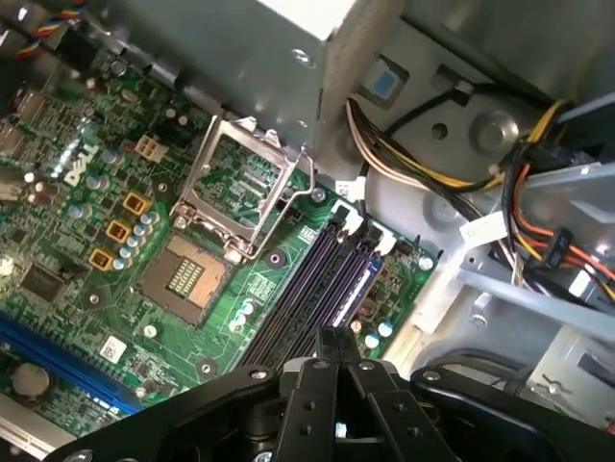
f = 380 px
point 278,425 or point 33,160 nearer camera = point 278,425
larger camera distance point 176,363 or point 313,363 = point 176,363
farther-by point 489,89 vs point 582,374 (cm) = 4.3
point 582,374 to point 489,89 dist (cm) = 15.9
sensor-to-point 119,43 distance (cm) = 21.2
